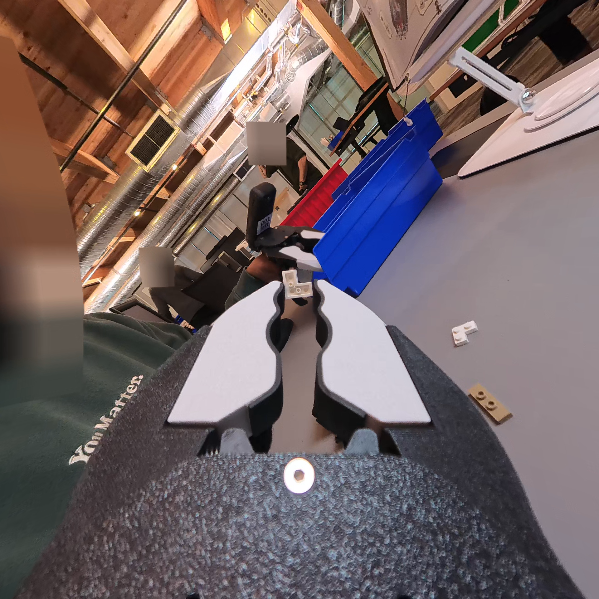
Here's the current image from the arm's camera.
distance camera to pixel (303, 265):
15.1 in
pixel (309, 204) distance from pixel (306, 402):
31.7 in
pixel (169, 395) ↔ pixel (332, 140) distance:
165.8 in
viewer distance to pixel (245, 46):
123.3 in
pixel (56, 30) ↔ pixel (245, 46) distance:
75.1 in
